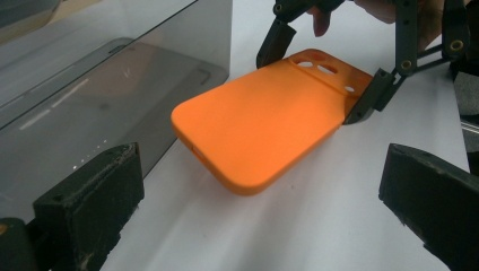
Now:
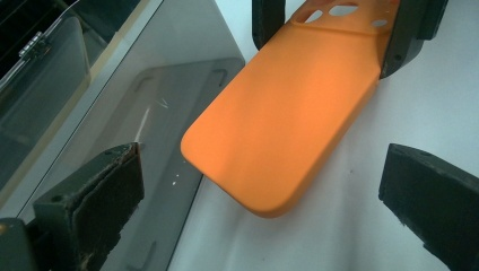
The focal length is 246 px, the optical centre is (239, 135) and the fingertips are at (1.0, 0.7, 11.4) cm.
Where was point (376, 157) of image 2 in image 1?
[312, 183]
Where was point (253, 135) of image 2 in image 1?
[243, 127]
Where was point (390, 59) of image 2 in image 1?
[354, 113]
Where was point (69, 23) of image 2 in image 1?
out of view
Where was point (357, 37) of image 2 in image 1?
[333, 91]
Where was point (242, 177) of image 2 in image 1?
[228, 155]
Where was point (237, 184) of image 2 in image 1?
[223, 159]
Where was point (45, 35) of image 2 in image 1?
out of view
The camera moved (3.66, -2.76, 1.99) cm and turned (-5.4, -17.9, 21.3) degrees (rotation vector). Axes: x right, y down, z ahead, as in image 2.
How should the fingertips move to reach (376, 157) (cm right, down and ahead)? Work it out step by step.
In image 1: (312, 183)
Lens distortion: small
Corrected for the turn = (312, 183) rotated by (5.4, 17.9, -21.3) degrees = (416, 116)
Shift in y = 116 - 157 = -41 px
Pixels from centre = 116 - 135 = -19 px
Depth = (focal length * move down - pixels from centre * move ahead) / shift = (246 * (-2.76) - (-19) * 1.99) / (-41) = (-678.96 - (-37.81)) / (-41) = -641.15 / (-41) = 15.6 cm
Right of the camera = (x - centre x) * depth / focal length = (376 - 239) * 15.6 / 246 = 8.7 cm
Down from the camera = (y - centre y) * depth / focal length = (157 - 135) * 15.6 / 246 = 1.4 cm
Offset = (right, down, depth) - fingertips = (8.7, 1.4, 15.6) - (1.0, 0.7, 11.4) = (7.7, 0.7, 4.2) cm
Is that point where the fingertips would close? no
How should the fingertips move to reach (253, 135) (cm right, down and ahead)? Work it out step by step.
In image 1: (243, 127)
Lens distortion: small
Corrected for the turn = (243, 127) rotated by (5.4, 17.9, -21.3) degrees = (313, 87)
Shift in x = 313 - 253 = 60 px
Pixels from centre = 313 - 239 = 74 px
Depth = (focal length * move right - pixels from centre * move ahead) / shift = (246 * 3.66 - 74 * 1.99) / 60 = (900.36 - 147.26) / 60 = 753.1 / 60 = 12.6 cm
Right of the camera = (x - centre x) * depth / focal length = (253 - 239) * 12.6 / 246 = 0.7 cm
Down from the camera = (y - centre y) * depth / focal length = (135 - 135) * 12.6 / 246 = 0.0 cm
Offset = (right, down, depth) - fingertips = (0.7, 0.0, 12.6) - (1.0, 0.7, 11.4) = (-0.3, -0.7, 1.2) cm
Is that point where the fingertips would close? maybe
